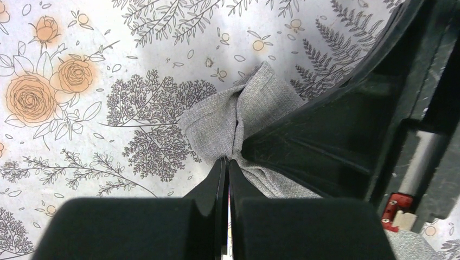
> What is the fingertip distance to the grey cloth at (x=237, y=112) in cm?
About 3.7cm.
